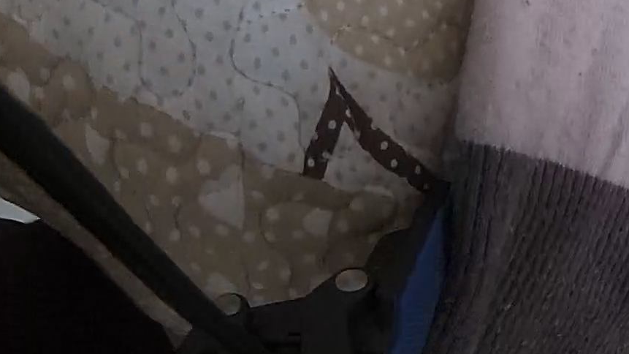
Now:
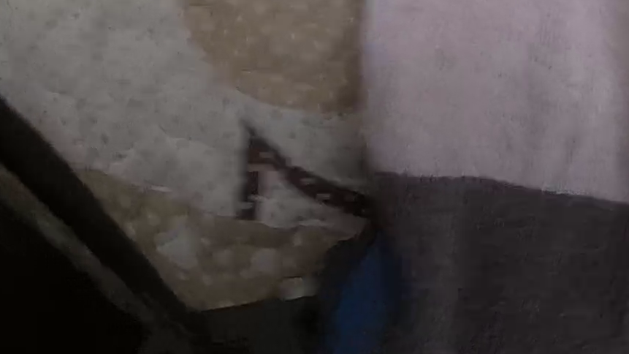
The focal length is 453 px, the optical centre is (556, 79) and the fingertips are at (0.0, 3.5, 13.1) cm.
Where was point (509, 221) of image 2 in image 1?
[561, 200]
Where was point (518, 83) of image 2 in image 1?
[584, 81]
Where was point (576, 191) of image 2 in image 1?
[613, 181]
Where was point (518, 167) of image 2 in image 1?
[575, 154]
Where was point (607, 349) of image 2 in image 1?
[610, 325]
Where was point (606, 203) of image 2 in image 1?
out of view
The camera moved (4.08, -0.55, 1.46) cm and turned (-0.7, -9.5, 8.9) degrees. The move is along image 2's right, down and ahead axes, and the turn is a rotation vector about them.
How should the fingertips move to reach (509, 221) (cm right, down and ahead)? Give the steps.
Same point in image 1: (561, 200)
Lens distortion: small
With the camera's turn undone = (561, 200) rotated by (0.7, 9.5, -8.9) degrees = (655, 188)
Shift in x = 655 - 509 = 146 px
Pixels from centre = 655 - 556 = 99 px
Depth = (focal length * move right - pixels from centre * move ahead) / shift = (453 * 4.08 - 99 * 1.46) / 146 = (1848.24 - 144.54) / 146 = 1703.7 / 146 = 11.7 cm
Right of the camera ~ -1.2 cm
Down from the camera ~ 3.8 cm
Offset = (right, down, depth) - fingertips = (-1.2, 3.8, 11.7) - (0.0, 3.5, 13.1) = (-1.2, 0.3, -1.4) cm
Would closing now pinch that exact spot? yes
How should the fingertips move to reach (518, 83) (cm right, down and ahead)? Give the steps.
Same point in image 1: (584, 81)
Lens distortion: small
With the camera's turn undone = (584, 81) rotated by (0.7, 9.5, -8.9) degrees = (660, 65)
Shift in x = 660 - 518 = 142 px
Pixels from centre = 660 - 556 = 104 px
Depth = (focal length * move right - pixels from centre * move ahead) / shift = (453 * 4.08 - 104 * 1.46) / 142 = (1848.24 - 151.84) / 142 = 1696.4 / 142 = 11.9 cm
Right of the camera = (x - centre x) * depth / focal length = (518 - 556) * 11.9 / 453 = -1.0 cm
Down from the camera = (y - centre y) * depth / focal length = (83 - 79) * 11.9 / 453 = 0.1 cm
Offset = (right, down, depth) - fingertips = (-1.0, 0.1, 11.9) - (0.0, 3.5, 13.1) = (-1.0, -3.4, -1.2) cm
Would closing now pinch that exact spot? no
